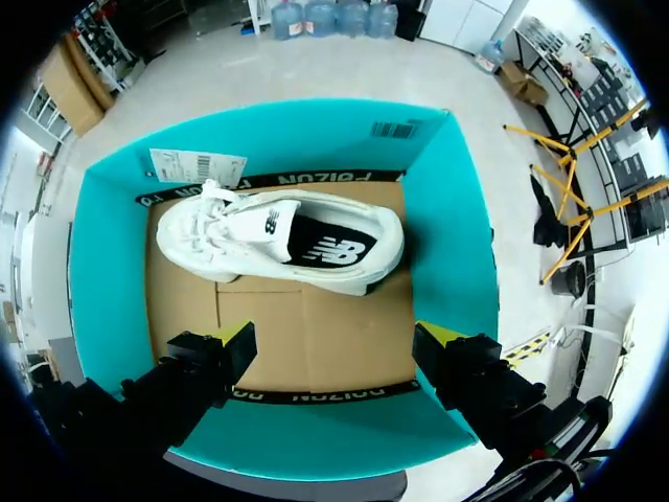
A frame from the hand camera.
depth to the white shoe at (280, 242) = 0.161m
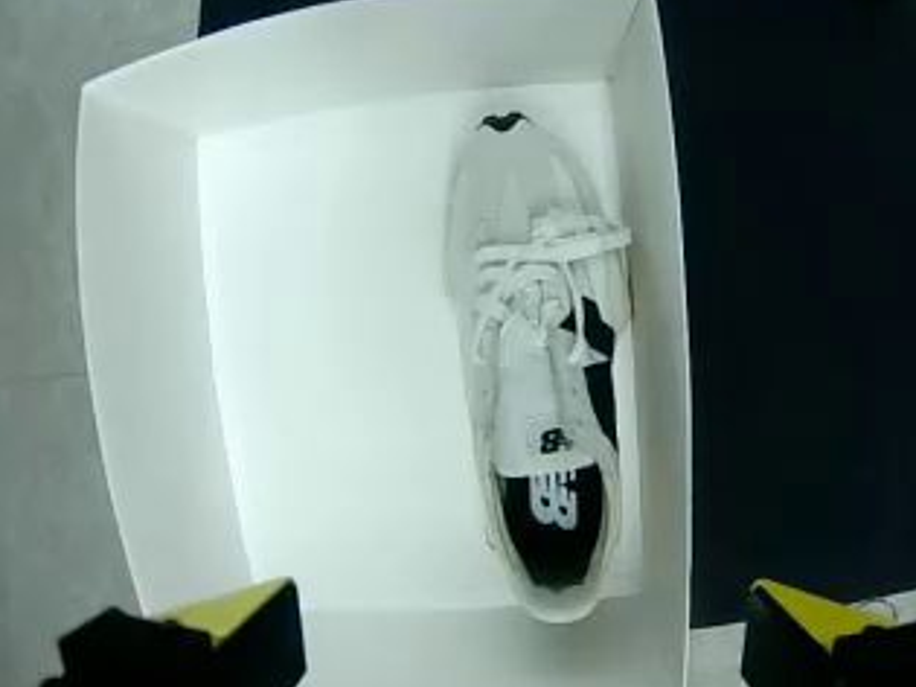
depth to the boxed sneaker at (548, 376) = 0.319m
